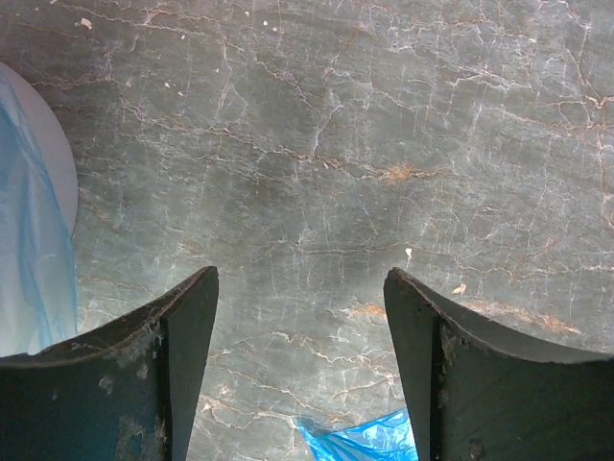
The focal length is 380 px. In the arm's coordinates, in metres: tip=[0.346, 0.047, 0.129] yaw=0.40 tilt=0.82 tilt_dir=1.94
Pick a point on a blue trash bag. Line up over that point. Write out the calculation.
Blue trash bag: at (36, 258)
Spot straight below the gripper: (294, 245)
Gap right in the picture ≈ -0.151 m
Gap up in the picture ≈ -0.001 m
Picture right, in the arm's axes = (cos(yaw), sin(yaw)) = (cos(0.40), sin(0.40)) = (0.921, 0.389)
Picture up, in the arm's axes = (-sin(yaw), cos(yaw)) = (-0.389, 0.921)
Move = gap right × picture right + gap up × picture up = -0.151 × (0.921, 0.389) + (-0.001) × (-0.389, 0.921) = (-0.139, -0.060) m
New position = tip + move = (0.346, 0.047) + (-0.139, -0.060) = (0.207, -0.013) m
Distance to move = √((-0.139)² + (-0.060)²) = 0.151 m
Lined up before the move (within 0.02 m)? 0.151 ≥ 0.02, so no
